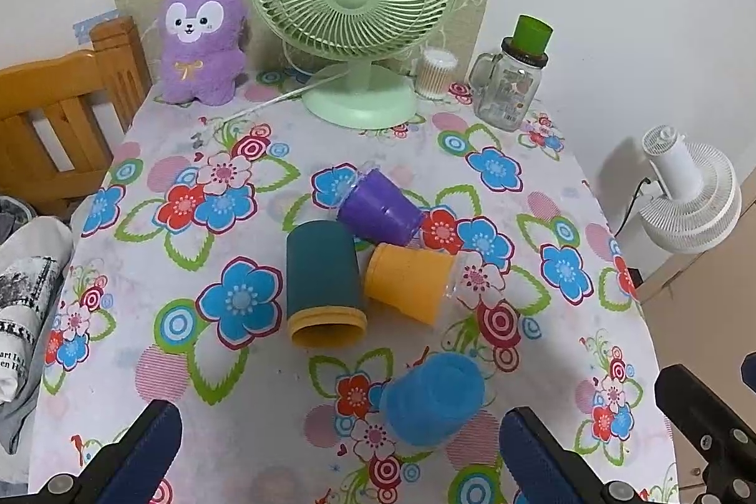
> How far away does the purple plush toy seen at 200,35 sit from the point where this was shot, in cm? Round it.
Approximately 42 centimeters.
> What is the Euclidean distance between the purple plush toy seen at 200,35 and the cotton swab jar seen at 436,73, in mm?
Close to 357 millimeters.
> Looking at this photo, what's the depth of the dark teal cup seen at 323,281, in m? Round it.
About 0.32 meters.
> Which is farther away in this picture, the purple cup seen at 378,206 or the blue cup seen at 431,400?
Probably the purple cup.
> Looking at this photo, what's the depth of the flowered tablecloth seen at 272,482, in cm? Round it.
Its depth is about 29 centimeters.
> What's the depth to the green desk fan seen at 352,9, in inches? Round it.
About 12 inches from the camera.
